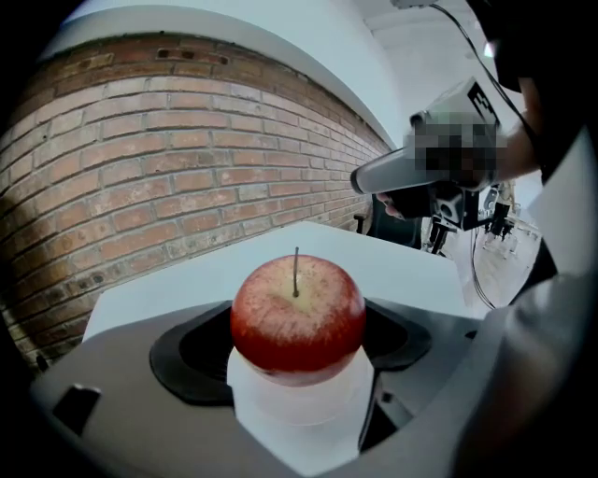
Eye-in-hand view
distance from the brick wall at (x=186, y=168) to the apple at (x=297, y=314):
42.5 cm
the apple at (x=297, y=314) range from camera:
6.9 cm
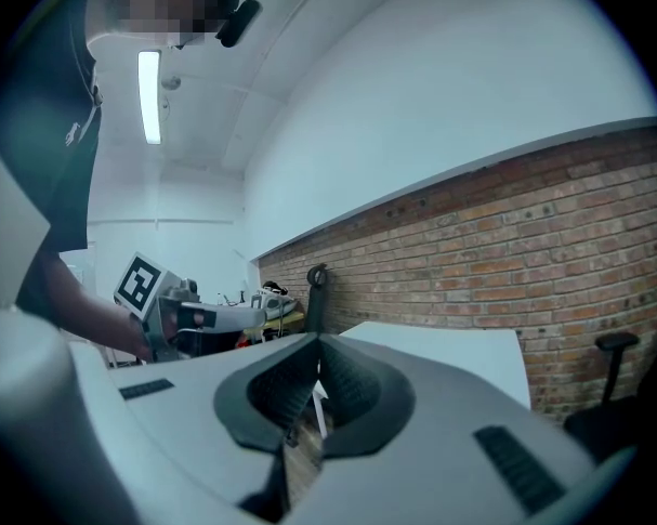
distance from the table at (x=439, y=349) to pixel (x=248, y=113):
273.6 cm
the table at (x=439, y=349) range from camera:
51.0 cm
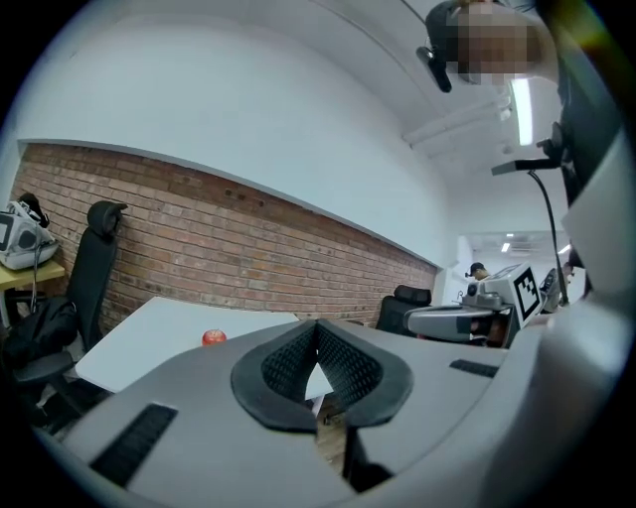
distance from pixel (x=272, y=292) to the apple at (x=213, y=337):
49.7 cm
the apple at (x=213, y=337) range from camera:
35.0 cm
